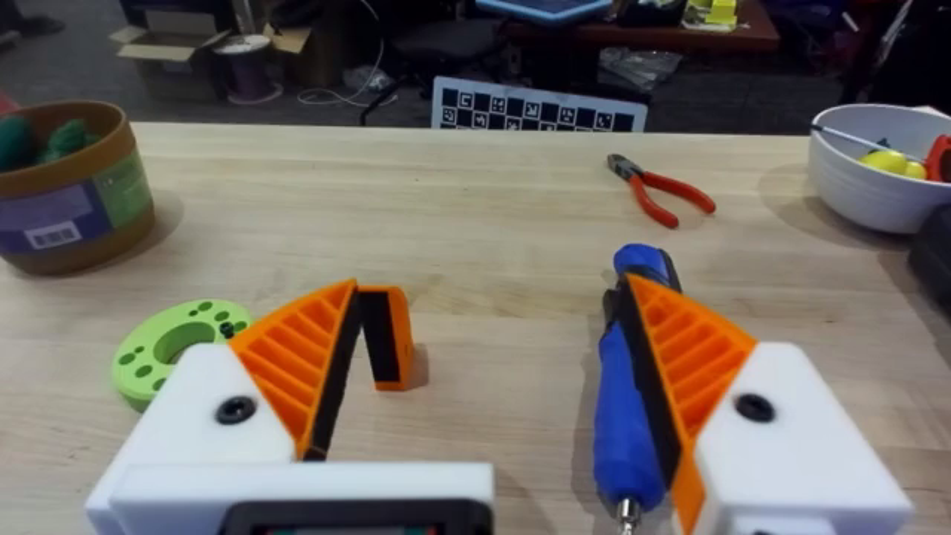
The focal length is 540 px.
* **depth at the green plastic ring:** 34.8 cm
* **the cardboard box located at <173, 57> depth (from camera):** 280.3 cm
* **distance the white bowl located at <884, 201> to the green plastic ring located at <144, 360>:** 55.4 cm
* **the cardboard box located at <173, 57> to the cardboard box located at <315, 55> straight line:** 71.2 cm
